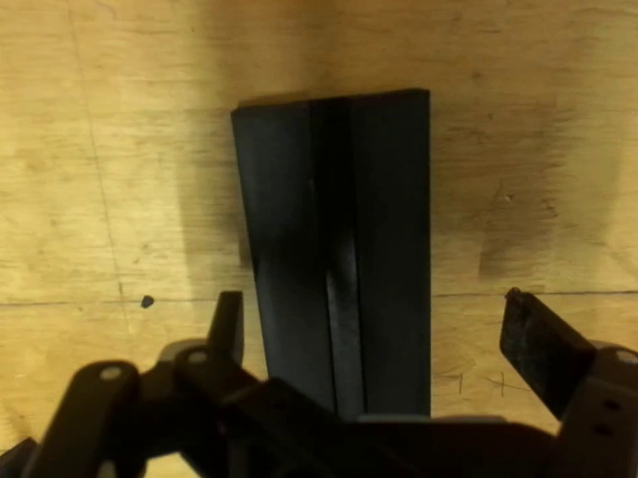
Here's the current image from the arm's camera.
**What's the range from the camera to point <18, 36>? (in inches) A rough figure will do.**
about 6 in

**how about point <108, 36>, is it farther than 10 in from the camera**
no

**For this image, determine the depth of point <94, 348>. (in inches) A rough figure will do.**
about 8 in

**Which one is less deep in the scene, point <10, 126> or point <34, 429>?**
point <10, 126>

**I'm checking: point <488, 322> further than 10 in from the camera?**
no

**depth from camera for point <386, 385>
(in inches) A rough figure will do.**
about 7 in

